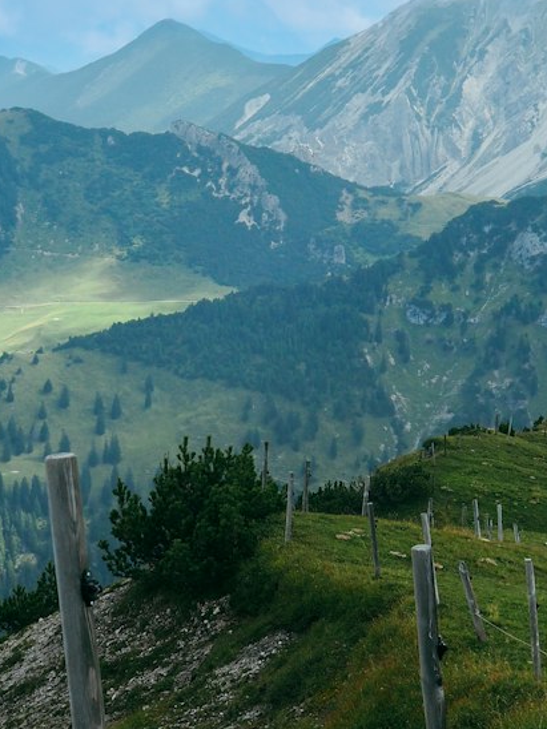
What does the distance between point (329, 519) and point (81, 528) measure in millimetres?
38216

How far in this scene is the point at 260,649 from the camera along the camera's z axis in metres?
34.1

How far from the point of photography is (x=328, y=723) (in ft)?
87.8

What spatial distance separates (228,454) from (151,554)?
18.1 feet

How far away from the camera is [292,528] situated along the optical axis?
42.8 metres

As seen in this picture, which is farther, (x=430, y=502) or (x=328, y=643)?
(x=430, y=502)

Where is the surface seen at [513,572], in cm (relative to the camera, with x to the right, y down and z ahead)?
(878, 776, 3917)

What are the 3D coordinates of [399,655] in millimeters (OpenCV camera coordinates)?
(3319, 7748, 28072)

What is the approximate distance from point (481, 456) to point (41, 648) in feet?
96.6

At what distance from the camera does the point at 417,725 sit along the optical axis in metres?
24.3

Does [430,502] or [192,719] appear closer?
[192,719]

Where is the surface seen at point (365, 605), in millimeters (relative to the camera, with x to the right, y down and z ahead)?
(2795, 7492, 32555)

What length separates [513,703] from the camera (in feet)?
77.1

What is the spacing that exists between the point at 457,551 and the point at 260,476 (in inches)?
407

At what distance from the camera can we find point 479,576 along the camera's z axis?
37274 mm

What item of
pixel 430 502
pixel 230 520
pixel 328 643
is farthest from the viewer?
pixel 430 502

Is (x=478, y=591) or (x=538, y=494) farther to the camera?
(x=538, y=494)

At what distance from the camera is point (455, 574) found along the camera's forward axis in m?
36.2

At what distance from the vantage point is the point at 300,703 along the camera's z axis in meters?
29.7

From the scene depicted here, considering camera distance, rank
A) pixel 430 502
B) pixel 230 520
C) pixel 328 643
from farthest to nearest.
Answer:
1. pixel 430 502
2. pixel 230 520
3. pixel 328 643

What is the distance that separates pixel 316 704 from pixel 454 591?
7.74 meters

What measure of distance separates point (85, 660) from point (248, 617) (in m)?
27.6

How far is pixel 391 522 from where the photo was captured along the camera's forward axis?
49.0 m
